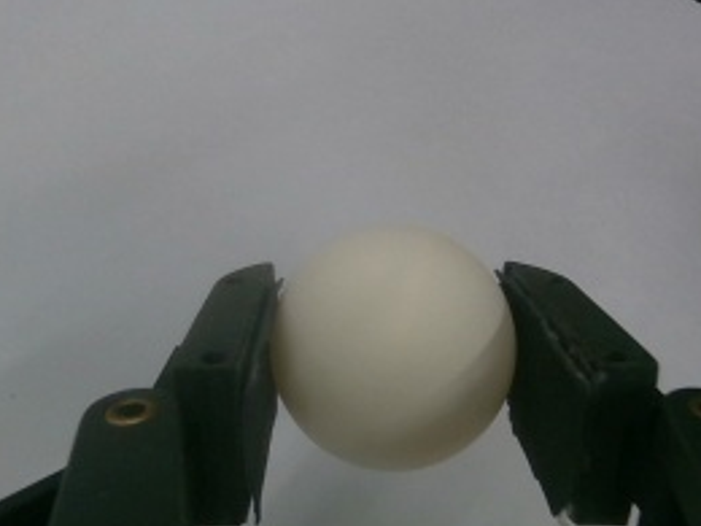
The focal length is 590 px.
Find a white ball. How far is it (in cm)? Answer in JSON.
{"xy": [392, 335], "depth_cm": 7.0}
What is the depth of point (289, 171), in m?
0.21
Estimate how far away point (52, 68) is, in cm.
22.0
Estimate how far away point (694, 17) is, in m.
0.35
